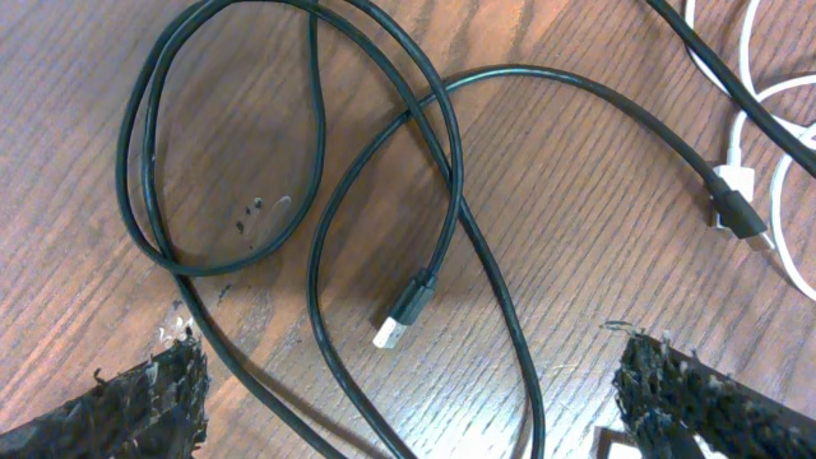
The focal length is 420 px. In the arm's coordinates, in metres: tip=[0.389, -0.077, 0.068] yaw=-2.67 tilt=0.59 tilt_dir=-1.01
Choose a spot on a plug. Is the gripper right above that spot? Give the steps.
Plug: at (417, 293)
Spot straight below the gripper: (415, 342)
Gap right in the image ≈ 0.002 m
Gap up in the image ≈ 0.019 m
Image right, in the arm's axes = (cos(yaw), sin(yaw)) = (cos(-2.67), sin(-2.67)) = (-0.891, -0.454)
Image up, in the arm's axes = (-sin(yaw), cos(yaw)) = (0.454, -0.891)
Move = gap right × image right + gap up × image up = 0.002 × (-0.891, -0.454) + 0.019 × (0.454, -0.891) = (0.007, -0.018) m
New position = tip + move = (0.389, -0.077) + (0.007, -0.018) = (0.396, -0.095) m
Length of the move = √(0.007² + (-0.018)²) = 0.019 m
Lined up (within 0.02 m)? 0.019 < 0.02, so yes
